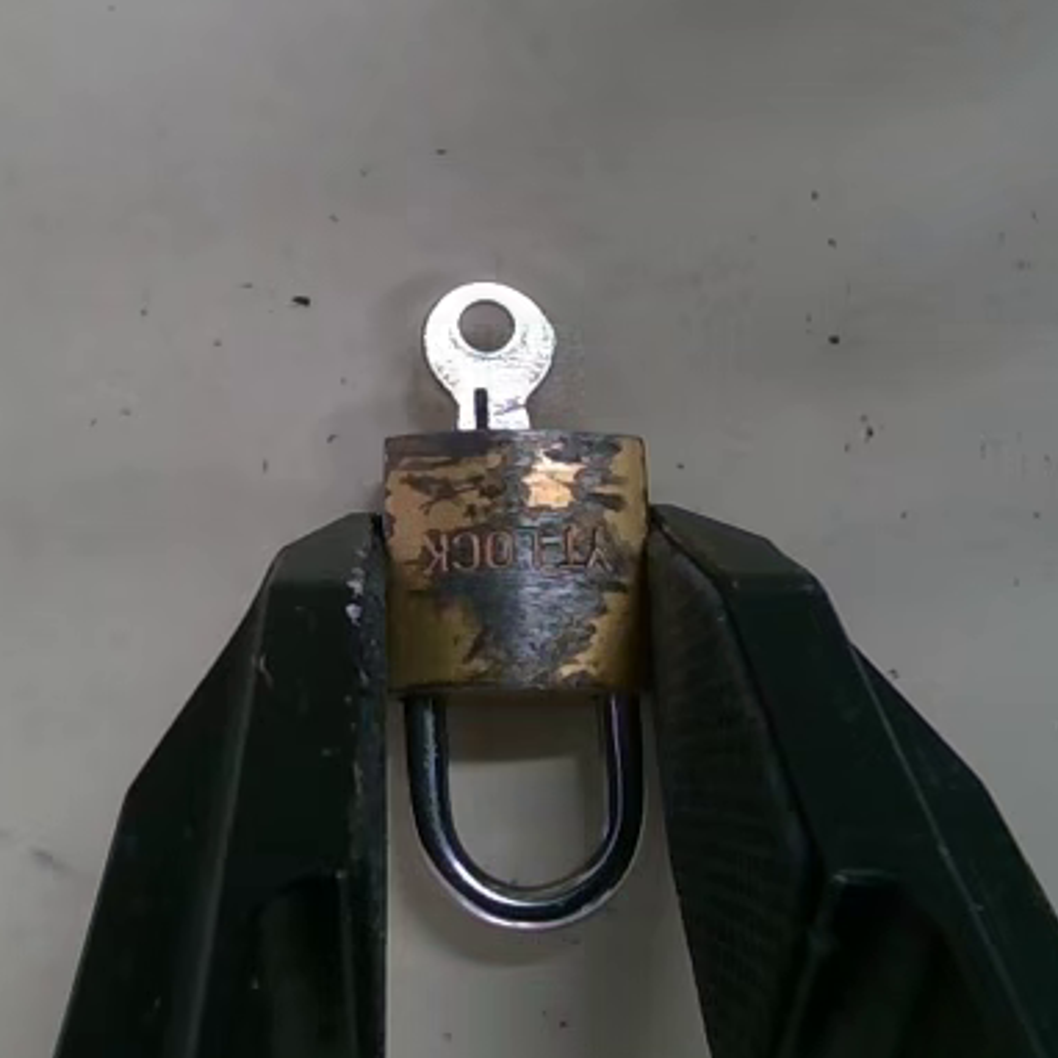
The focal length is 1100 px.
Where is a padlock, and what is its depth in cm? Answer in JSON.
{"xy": [513, 524], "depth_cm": 9.3}
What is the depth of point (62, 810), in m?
0.10
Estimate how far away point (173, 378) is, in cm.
10.9
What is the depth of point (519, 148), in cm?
11.6
